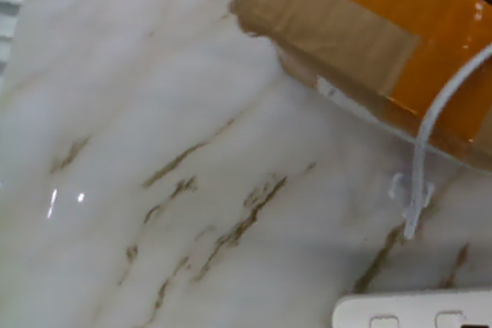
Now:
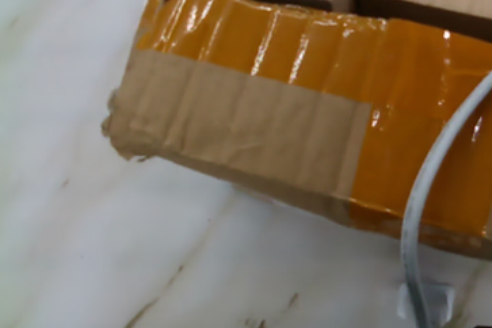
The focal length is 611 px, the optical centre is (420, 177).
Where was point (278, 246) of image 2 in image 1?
[308, 123]
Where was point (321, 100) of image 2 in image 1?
[385, 26]
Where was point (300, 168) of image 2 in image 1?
[361, 68]
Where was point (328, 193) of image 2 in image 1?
[375, 90]
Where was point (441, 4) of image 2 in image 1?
out of view
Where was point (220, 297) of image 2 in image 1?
[256, 151]
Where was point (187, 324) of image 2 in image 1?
[228, 166]
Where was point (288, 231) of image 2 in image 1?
[317, 114]
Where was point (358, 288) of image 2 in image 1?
[362, 169]
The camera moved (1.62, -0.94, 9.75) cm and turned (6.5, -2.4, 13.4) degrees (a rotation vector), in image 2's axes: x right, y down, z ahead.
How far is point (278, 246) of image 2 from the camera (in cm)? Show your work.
Match in image 1: (308, 123)
Lens distortion: small
With the camera's turn undone = (308, 123) rotated by (-6.5, 2.4, -13.4) degrees = (333, 216)
Parallax in x = 333 - 278 = 55 px
Pixels from centre = 333 - 420 = -87 px
Depth = (focal length × move right - pixels from centre × move ahead) / parallax = (611 × 1.62 - (-87) × 9.75) / 55 = (989.82 - (-848.25)) / 55 = 1838.07 / 55 = 33.4 cm
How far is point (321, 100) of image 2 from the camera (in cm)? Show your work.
Match in image 1: (385, 26)
Lens distortion: small
With the camera's turn undone = (385, 26) rotated by (-6.5, 2.4, -13.4) degrees = (386, 106)
Parallax in x = 386 - 321 = 65 px
Pixels from centre = 386 - 420 = -34 px
Depth = (focal length × move right - pixels from centre × move ahead) / parallax = (611 × 1.62 - (-34) × 9.75) / 65 = (989.82 - (-331.5)) / 65 = 1321.32 / 65 = 20.3 cm
